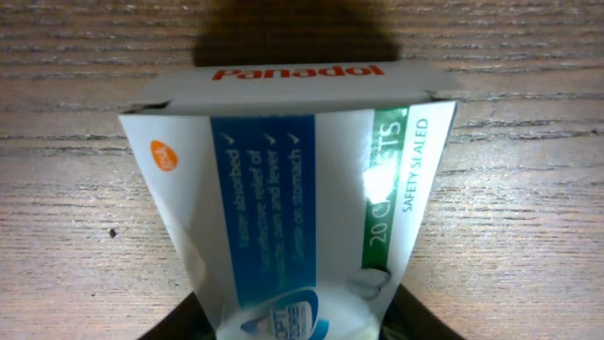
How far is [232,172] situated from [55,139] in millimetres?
57

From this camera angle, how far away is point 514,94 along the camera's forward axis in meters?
0.073

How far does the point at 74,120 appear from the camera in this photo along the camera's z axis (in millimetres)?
73

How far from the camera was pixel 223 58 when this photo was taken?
2.62 inches

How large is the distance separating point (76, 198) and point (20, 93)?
0.030m

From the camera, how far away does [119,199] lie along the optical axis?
86mm

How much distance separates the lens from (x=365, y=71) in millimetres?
62

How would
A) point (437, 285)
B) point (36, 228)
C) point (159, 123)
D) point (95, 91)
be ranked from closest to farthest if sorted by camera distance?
1. point (159, 123)
2. point (95, 91)
3. point (36, 228)
4. point (437, 285)

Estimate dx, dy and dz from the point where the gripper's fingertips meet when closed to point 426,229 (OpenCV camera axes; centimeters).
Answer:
(3.9, -1.5, 0.1)

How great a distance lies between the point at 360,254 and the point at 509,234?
0.067m

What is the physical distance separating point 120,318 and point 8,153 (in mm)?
74

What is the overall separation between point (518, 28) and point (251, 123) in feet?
0.201

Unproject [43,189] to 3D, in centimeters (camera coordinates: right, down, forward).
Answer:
(-7.2, 0.5, 8.4)

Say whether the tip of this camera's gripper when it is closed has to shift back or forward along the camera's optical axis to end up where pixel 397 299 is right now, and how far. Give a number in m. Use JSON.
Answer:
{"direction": "back", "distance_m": 0.027}

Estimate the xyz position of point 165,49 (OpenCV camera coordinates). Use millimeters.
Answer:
(-30, -26, 65)

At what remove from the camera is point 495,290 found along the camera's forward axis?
4.50 inches

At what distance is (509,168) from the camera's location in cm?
8.4

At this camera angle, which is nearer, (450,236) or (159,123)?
(159,123)

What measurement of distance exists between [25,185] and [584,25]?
0.464 feet

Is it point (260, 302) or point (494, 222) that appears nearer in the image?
point (260, 302)

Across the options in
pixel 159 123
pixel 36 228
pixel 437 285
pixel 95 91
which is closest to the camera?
pixel 159 123

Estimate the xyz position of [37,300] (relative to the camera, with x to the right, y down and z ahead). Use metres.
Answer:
(-0.096, 0.047, 0.109)

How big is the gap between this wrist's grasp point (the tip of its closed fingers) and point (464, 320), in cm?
7.9

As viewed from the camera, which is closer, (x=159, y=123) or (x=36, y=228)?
(x=159, y=123)

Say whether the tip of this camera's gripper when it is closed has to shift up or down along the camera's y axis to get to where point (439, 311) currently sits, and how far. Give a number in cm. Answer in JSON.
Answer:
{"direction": "down", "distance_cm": 2.2}

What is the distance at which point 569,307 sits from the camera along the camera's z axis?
122 millimetres

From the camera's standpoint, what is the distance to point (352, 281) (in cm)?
6.4
